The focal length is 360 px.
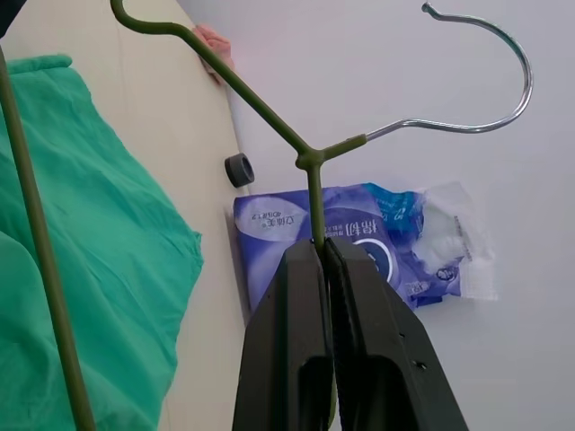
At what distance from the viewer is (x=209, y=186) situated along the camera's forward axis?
572 millimetres

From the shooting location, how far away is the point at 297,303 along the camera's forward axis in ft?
0.223

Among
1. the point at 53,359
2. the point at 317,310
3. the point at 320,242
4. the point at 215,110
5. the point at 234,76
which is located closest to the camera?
the point at 317,310

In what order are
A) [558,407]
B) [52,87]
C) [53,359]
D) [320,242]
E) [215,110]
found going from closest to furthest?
[320,242]
[53,359]
[52,87]
[558,407]
[215,110]

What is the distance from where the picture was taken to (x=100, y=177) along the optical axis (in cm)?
31.3

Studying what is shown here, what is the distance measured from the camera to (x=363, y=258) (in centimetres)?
8.2

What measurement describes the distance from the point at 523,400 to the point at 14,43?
744 millimetres

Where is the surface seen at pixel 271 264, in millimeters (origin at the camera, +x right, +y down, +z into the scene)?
(-17, 74, 532)

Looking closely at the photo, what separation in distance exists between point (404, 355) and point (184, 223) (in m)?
0.357

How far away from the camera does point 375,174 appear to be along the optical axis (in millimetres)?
662

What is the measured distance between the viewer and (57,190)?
0.264 meters

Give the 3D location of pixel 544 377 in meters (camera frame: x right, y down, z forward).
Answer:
(0.380, 0.237, 0.510)

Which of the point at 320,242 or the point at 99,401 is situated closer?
the point at 320,242

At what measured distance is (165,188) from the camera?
444 millimetres

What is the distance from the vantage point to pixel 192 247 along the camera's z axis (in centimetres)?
39.9

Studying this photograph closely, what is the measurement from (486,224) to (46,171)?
1.959ft

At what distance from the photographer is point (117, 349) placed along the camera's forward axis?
0.247 m

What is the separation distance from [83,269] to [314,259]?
216mm

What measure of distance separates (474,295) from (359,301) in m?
0.558

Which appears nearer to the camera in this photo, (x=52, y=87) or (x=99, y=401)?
(x=99, y=401)

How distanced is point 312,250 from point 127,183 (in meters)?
0.300

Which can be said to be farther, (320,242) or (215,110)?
(215,110)

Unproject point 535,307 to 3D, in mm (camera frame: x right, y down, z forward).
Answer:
(380, 140, 529)
